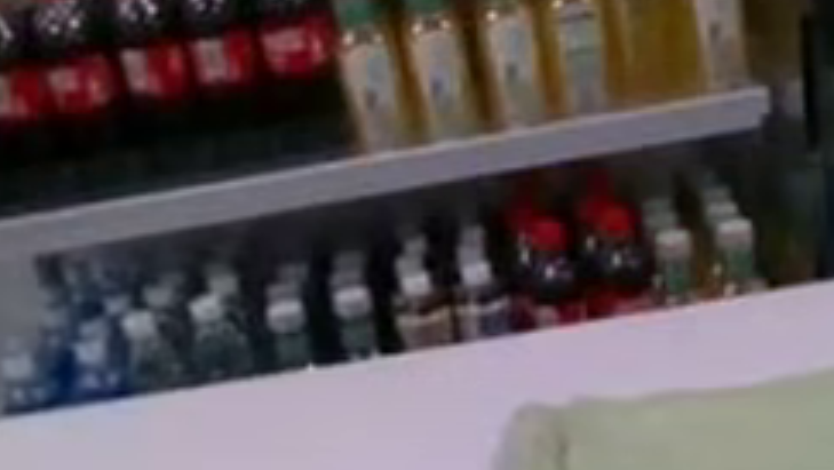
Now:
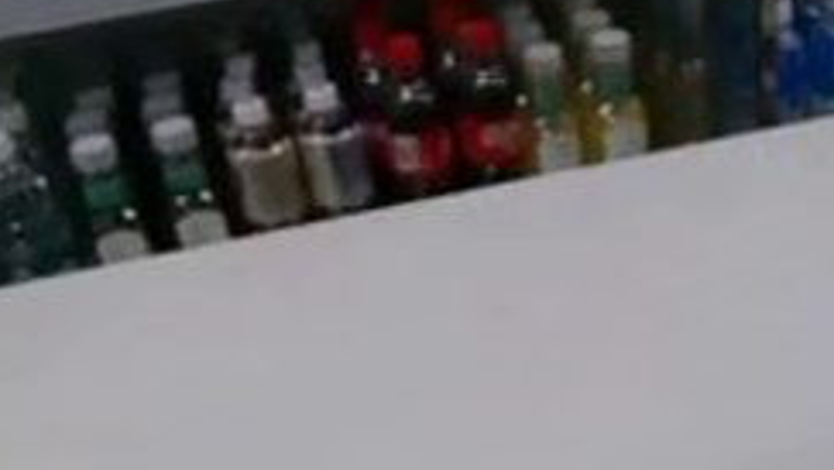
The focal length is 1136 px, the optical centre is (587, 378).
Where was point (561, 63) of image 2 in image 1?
[689, 247]
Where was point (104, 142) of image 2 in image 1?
[295, 306]
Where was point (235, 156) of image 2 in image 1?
[400, 321]
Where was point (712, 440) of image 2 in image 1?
out of view
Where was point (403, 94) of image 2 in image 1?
[547, 271]
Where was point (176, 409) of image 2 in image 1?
out of view
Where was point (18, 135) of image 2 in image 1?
[229, 299]
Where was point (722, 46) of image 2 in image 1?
out of view
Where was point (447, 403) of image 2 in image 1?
out of view
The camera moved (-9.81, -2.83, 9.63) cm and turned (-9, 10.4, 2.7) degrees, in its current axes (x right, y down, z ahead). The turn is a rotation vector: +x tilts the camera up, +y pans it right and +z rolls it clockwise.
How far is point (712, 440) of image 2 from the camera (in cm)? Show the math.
In image 1: out of view, so can't triangulate
Depth ≈ 27.9 cm
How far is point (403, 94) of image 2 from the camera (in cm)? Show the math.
In image 1: (547, 271)
Lens distortion: small
Without the rotation = (547, 271) rotated by (9, -10.4, -2.7) degrees = (323, 89)
Shift in x = 323 − 403 = -80 px
Pixels from centre = 323 − 587 = -264 px
Depth = (focal length × move right − pixels from centre × move ahead) ÷ shift = (1136 × (-9.81) − (-264) × 9.63) ÷ (-80) = (-11144.16 − (-2542.32)) ÷ (-80) = -8601.84 ÷ (-80) = 107.5 cm
